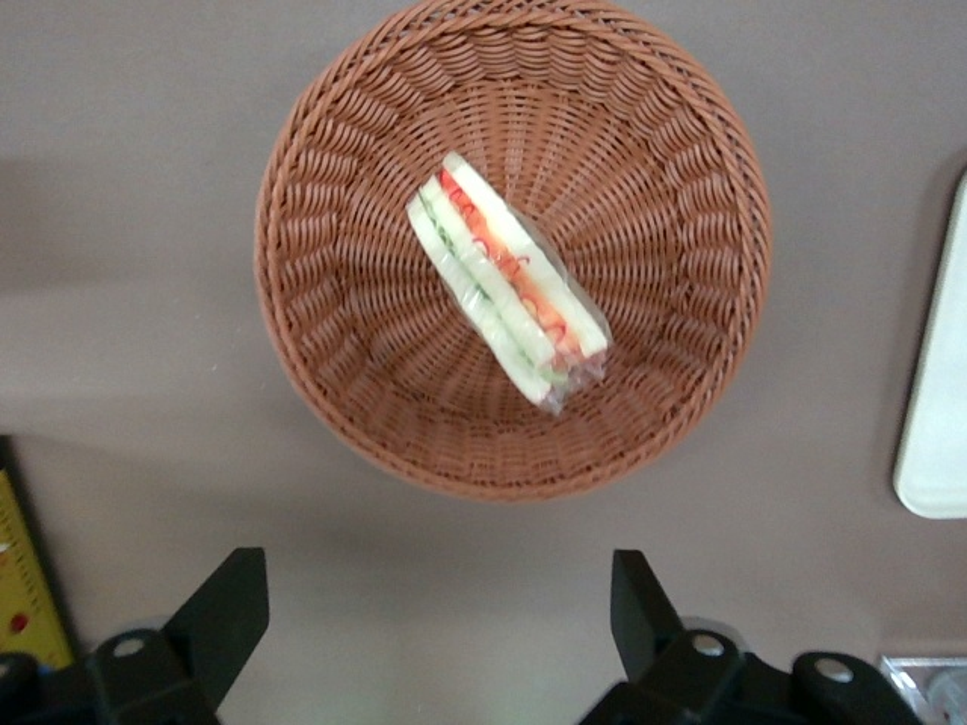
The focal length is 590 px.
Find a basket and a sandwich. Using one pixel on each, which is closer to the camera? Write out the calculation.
Basket: pixel (325, 198), depth ≈ 35.0 cm
Sandwich: pixel (505, 284), depth ≈ 29.3 cm
Compare the depths: 29.3 < 35.0
Answer: sandwich
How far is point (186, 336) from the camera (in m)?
0.41
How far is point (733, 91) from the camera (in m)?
0.35
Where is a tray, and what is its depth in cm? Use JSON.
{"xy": [936, 425], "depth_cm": 41.6}
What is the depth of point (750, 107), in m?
0.35
